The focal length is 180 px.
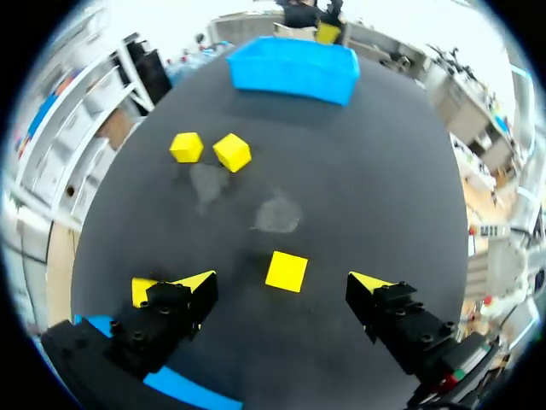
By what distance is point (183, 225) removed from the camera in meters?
0.189

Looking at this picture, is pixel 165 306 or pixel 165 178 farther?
pixel 165 178

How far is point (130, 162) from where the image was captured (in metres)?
0.225

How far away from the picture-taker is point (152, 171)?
0.714ft

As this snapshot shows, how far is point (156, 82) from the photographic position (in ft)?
3.236

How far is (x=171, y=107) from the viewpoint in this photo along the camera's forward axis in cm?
28.0

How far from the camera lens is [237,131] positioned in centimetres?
24.3

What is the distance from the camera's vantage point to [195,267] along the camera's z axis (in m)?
0.172

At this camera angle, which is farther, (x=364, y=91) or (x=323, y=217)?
(x=364, y=91)

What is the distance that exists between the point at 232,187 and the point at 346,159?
155mm

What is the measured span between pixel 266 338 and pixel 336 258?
0.368 feet

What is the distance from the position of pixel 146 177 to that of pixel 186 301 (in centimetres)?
23.5

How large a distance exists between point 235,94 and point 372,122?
0.854ft

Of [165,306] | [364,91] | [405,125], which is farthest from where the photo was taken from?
[364,91]

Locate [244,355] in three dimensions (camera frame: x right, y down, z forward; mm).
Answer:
(-39, 153, 138)

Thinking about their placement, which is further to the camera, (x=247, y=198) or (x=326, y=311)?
(x=247, y=198)

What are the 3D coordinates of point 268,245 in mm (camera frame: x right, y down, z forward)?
(-14, 38, 184)

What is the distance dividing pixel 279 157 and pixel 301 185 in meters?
0.049

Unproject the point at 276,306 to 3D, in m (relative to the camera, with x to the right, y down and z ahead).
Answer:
(-0.005, 0.097, 0.161)

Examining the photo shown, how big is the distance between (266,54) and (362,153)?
0.347 metres

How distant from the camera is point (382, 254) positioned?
0.592ft

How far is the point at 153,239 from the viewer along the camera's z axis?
0.592 ft

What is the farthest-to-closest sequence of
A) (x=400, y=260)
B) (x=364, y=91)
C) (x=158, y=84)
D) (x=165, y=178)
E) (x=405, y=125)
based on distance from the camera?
(x=158, y=84) → (x=364, y=91) → (x=405, y=125) → (x=165, y=178) → (x=400, y=260)
